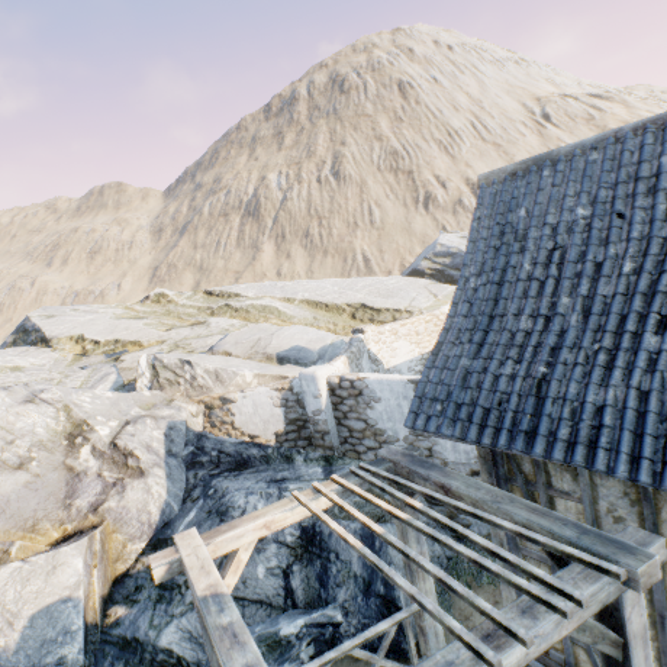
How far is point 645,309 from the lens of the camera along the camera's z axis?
4.80 meters

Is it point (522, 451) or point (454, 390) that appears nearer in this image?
point (522, 451)

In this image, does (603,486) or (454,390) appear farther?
(454,390)

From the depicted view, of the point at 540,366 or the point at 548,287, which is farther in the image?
the point at 548,287

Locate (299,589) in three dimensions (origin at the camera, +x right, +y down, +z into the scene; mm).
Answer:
(-585, 4162, 7544)

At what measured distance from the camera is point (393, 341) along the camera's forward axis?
17.8 meters

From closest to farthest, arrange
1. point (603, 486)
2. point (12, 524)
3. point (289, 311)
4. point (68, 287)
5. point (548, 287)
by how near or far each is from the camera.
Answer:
1. point (603, 486)
2. point (548, 287)
3. point (12, 524)
4. point (289, 311)
5. point (68, 287)

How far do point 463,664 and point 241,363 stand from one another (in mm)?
11486

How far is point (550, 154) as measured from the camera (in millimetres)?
6341

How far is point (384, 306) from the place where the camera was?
22394 mm

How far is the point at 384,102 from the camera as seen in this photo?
75.8 metres

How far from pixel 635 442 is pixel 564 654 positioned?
10.4 feet

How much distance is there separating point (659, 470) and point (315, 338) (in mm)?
12674

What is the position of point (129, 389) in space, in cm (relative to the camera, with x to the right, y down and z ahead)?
(-683, 186, 1489)

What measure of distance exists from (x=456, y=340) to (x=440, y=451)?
4574 millimetres

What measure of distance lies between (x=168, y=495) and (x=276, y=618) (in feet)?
10.5

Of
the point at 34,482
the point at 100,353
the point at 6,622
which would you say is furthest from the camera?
the point at 100,353

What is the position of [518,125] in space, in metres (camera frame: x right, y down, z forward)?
(25.72, -29.43, 68.30)

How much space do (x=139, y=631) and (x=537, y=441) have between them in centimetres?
627

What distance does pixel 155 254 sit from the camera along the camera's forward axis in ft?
251

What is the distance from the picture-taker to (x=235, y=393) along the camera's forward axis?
39.5ft

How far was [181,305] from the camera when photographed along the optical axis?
21877 millimetres

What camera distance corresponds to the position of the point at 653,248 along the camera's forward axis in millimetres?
4953
